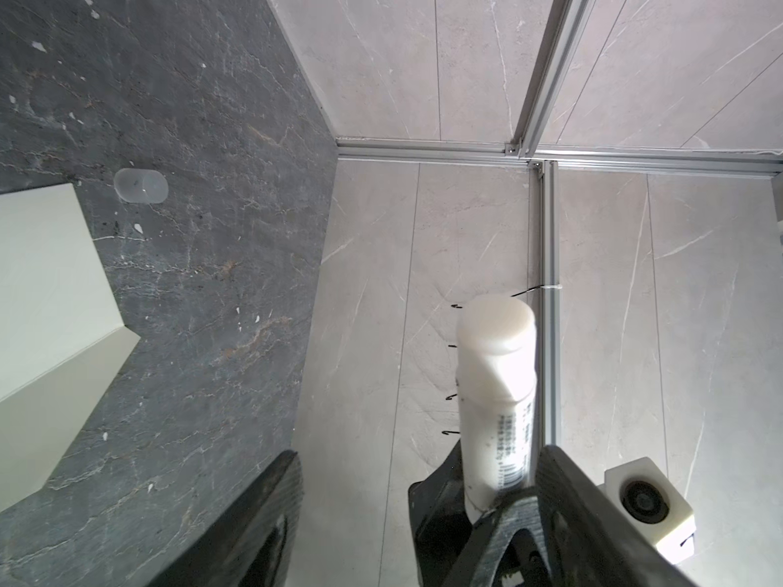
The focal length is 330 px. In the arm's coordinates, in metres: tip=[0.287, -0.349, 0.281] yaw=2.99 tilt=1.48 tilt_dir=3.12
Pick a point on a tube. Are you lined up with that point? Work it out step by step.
Tube: at (496, 391)
Spot straight below the gripper: left of the picture
Offset right in the picture: about 0.008 m
Offset up in the picture: about 0.021 m
Picture right, in the arm's axes = (cos(yaw), sin(yaw)) = (cos(2.99), sin(2.99)) = (-0.989, 0.151)
Picture up, in the arm's axes = (-sin(yaw), cos(yaw)) = (-0.151, -0.989)
Move = offset right * picture right + offset up * picture up = 0.008 * (-0.989, 0.151) + 0.021 * (-0.151, -0.989) = (-0.011, -0.020) m
Goal = tip + move = (0.287, -0.349) + (-0.011, -0.020) = (0.276, -0.369) m
Length of the move = sqrt((-0.011)^2 + (-0.020)^2) = 0.023 m
Lined up (within 0.02 m)? 0.023 >= 0.02, so no
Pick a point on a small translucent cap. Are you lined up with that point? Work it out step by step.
Small translucent cap: at (141, 186)
Spot straight below the gripper: left of the picture
Offset right in the picture: about 0.181 m
Offset up in the picture: about 0.058 m
Picture right, in the arm's axes = (cos(yaw), sin(yaw)) = (cos(2.99), sin(2.99)) = (-0.989, 0.151)
Picture up, in the arm's axes = (-sin(yaw), cos(yaw)) = (-0.151, -0.989)
Move = offset right * picture right + offset up * picture up = 0.181 * (-0.989, 0.151) + 0.058 * (-0.151, -0.989) = (-0.188, -0.030) m
Goal = tip + move = (0.287, -0.349) + (-0.188, -0.030) = (0.099, -0.379) m
Length of the move = sqrt((-0.188)^2 + (-0.030)^2) = 0.190 m
Lined up (within 0.02 m)? 0.190 >= 0.02, so no
